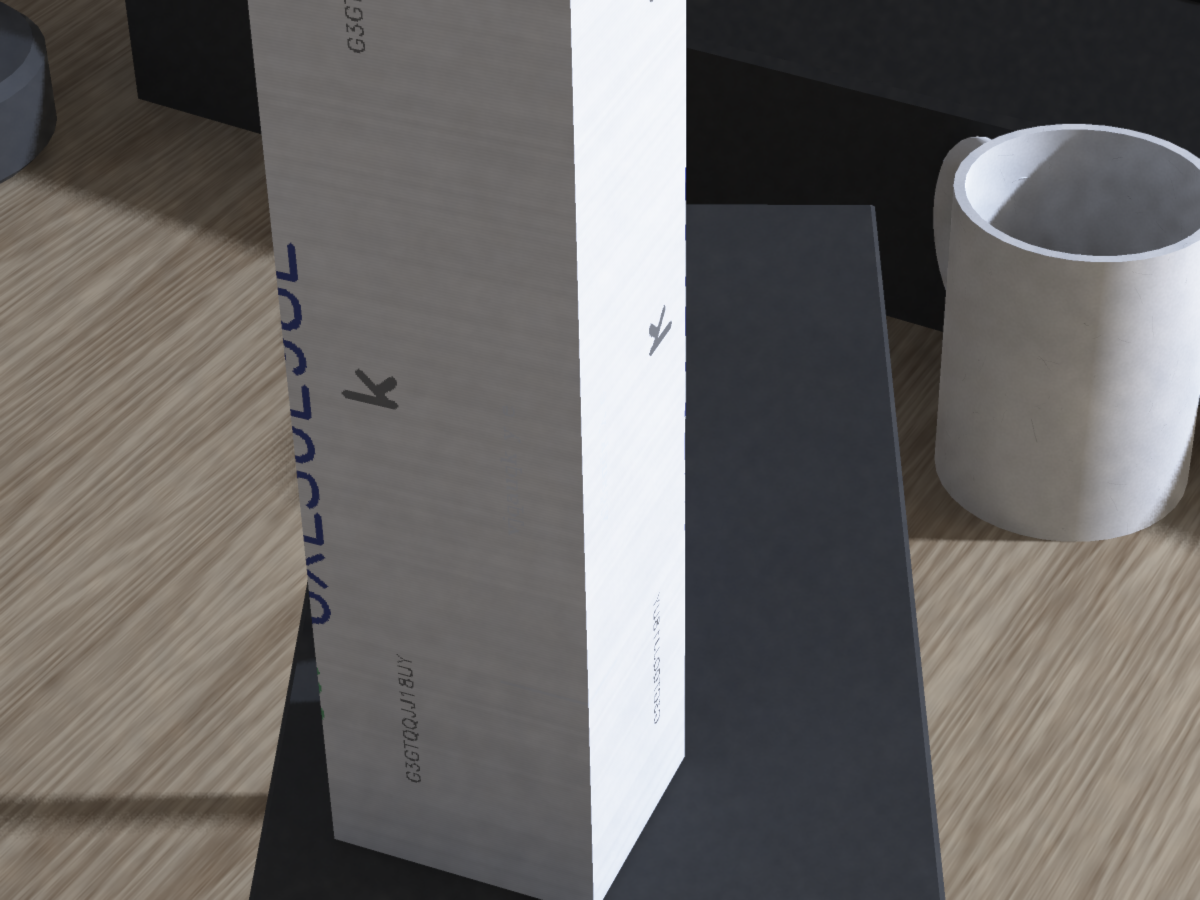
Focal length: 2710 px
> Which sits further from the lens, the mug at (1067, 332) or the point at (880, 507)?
The mug at (1067, 332)
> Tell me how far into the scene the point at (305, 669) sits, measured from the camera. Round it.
About 0.47m
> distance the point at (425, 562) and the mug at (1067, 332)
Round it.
About 0.35m
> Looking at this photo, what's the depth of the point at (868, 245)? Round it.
About 0.58m
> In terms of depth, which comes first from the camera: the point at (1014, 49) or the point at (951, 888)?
The point at (951, 888)
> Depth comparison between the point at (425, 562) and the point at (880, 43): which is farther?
The point at (880, 43)
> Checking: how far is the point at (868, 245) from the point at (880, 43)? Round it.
About 0.41m
